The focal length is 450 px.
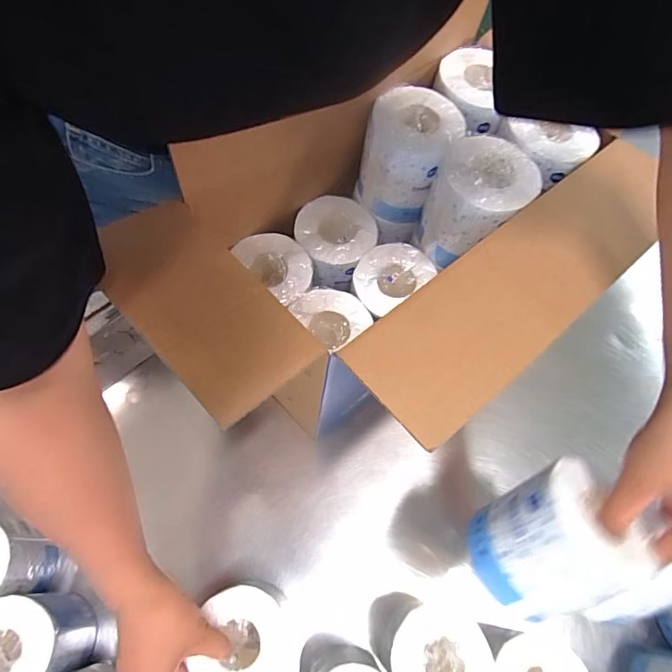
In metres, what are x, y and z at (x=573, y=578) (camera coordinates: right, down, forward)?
(0.172, 0.176, 0.324)

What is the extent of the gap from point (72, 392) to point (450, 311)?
285 millimetres

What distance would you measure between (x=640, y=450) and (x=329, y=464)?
15.28 inches

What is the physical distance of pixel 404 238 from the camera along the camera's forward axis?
1.878ft

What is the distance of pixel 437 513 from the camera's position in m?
0.896

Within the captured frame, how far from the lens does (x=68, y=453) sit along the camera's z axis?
0.973 ft

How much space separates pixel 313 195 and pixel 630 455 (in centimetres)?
41.2

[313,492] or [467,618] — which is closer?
[467,618]

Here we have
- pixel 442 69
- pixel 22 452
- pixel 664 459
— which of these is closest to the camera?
pixel 22 452

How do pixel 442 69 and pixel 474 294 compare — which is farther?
pixel 442 69

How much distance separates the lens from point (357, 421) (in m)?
0.657

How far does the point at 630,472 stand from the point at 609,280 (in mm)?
161

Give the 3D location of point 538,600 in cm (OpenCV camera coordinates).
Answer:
(15.7, 20.5, 34.5)

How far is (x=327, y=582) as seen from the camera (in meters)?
0.557

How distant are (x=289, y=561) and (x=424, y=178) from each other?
48.5 cm

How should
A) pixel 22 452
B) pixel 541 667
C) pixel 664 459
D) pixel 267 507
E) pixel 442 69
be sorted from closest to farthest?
pixel 22 452
pixel 664 459
pixel 541 667
pixel 442 69
pixel 267 507

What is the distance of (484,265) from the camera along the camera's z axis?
0.389 meters

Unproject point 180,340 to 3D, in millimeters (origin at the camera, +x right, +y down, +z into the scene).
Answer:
(-110, 3, 316)

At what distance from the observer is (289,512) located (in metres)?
0.592

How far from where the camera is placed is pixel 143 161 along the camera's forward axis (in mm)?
408

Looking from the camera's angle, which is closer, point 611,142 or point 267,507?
point 611,142

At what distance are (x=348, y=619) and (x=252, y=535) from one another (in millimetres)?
155

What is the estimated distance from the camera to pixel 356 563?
22.48 inches
